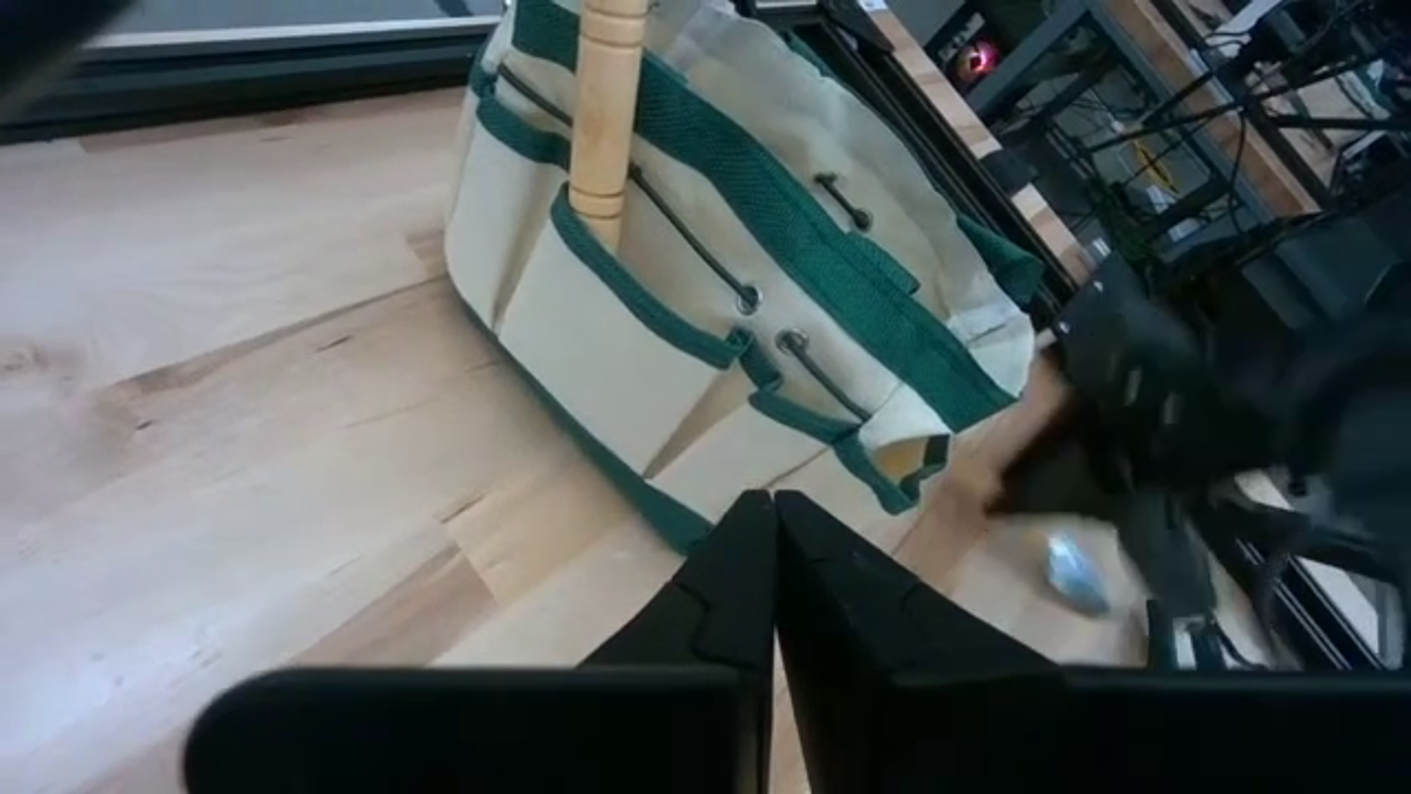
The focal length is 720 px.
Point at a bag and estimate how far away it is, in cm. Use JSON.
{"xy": [772, 351], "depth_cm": 23.1}
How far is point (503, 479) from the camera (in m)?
0.295
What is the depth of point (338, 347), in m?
0.283
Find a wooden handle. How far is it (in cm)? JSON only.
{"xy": [605, 155], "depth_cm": 21.7}
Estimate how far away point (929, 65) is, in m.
0.769
